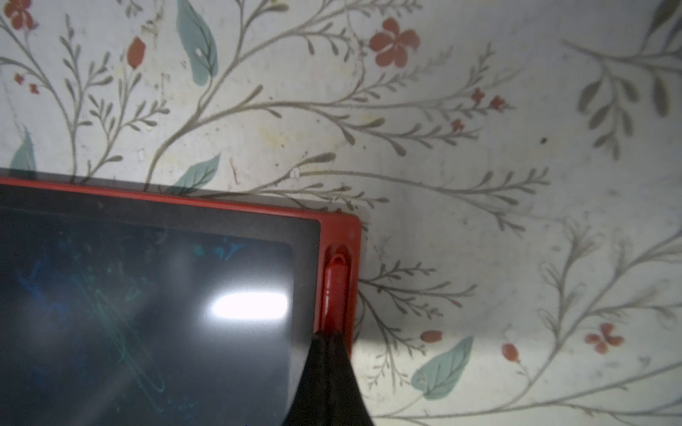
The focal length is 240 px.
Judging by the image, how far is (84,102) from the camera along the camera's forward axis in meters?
0.093

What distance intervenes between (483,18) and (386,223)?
68 millimetres

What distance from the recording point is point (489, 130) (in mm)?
80

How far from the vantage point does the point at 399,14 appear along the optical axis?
0.249 feet

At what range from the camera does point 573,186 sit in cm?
8.1

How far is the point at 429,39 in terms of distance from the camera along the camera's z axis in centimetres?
7.7

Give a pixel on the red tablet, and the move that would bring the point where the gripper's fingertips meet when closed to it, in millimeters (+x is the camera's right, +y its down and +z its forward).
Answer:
(341,228), offset (3, -44, -6)

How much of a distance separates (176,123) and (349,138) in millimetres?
66

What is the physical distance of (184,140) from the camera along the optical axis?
9.2 cm

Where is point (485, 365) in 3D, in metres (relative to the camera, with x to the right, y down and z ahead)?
(0.064, 0.060, 0.098)

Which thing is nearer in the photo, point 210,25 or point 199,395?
point 210,25

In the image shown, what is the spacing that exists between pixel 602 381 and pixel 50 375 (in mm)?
247

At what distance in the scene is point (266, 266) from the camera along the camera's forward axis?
0.094 metres

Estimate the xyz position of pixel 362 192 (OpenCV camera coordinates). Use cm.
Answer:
(1.2, -0.6, 8.9)

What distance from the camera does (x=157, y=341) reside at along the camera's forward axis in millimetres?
106

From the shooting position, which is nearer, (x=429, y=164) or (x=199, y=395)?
(x=429, y=164)

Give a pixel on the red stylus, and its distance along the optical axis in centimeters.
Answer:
[335, 288], 9.2 centimeters

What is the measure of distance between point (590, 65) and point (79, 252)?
19.8 cm
